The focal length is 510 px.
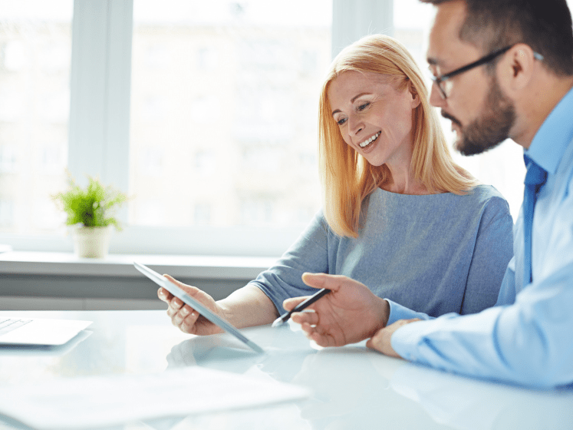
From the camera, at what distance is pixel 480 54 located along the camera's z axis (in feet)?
2.89

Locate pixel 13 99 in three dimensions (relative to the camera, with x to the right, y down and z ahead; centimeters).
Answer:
(-119, -50, 223)

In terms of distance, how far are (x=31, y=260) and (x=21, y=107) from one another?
30.7 inches

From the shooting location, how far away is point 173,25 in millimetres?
2206

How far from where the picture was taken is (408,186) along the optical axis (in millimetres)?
1485

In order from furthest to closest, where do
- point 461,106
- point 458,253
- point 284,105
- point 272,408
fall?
point 284,105
point 458,253
point 461,106
point 272,408

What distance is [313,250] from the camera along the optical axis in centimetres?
150

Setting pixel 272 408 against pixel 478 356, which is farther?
pixel 478 356

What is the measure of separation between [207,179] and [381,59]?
1.06 metres

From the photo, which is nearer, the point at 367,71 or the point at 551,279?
the point at 551,279

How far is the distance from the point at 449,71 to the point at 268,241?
1.38m

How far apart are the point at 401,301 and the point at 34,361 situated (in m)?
0.87

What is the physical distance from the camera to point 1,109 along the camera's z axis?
2.23m

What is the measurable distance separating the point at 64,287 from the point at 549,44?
1.71 m

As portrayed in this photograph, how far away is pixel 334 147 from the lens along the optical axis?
1.56 metres

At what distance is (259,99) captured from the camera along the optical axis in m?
2.22

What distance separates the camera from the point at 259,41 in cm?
222

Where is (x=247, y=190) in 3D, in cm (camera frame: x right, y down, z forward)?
(-17, -11, 222)

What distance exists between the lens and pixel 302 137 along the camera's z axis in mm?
2244

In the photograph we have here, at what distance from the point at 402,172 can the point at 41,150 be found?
1.59m

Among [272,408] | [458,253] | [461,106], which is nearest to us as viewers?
[272,408]

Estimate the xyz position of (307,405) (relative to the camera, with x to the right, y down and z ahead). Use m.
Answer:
(0.03, 0.23, 0.63)

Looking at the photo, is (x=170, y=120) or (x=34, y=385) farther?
(x=170, y=120)
